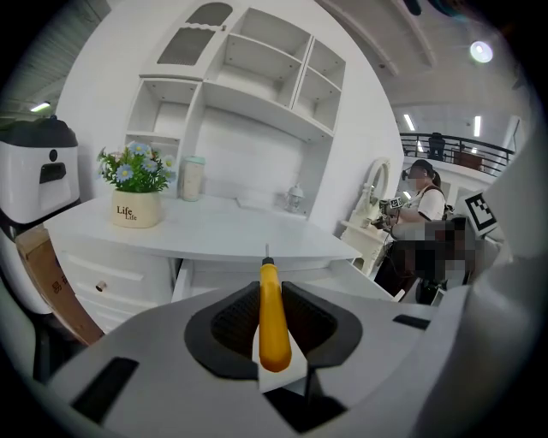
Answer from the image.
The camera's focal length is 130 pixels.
desktop position in the image = (215, 240)
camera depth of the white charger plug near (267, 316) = Not visible.
the surface at (171, 263) to the surface at (280, 216) dist = 54 cm.
depth to the drawer near (196, 276) = 30 cm.
screwdriver position in the image = (271, 316)
the surface at (330, 198) depth = 106 cm.
